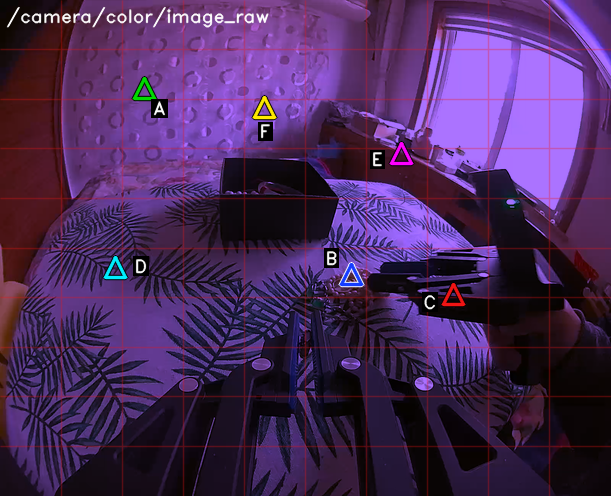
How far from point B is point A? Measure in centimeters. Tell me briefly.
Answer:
approx 208.4 cm
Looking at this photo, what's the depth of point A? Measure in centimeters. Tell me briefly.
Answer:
112.9 cm, roughly.
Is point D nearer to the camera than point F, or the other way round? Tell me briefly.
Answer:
Going with point D.
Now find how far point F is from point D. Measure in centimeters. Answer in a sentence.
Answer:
It comes to 204.6 cm.
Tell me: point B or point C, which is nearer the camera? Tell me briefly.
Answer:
Point C, by the look of it.
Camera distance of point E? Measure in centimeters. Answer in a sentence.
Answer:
It's about 138.7 cm away.
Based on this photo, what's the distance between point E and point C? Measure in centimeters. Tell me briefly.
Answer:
About 156.2 cm apart.
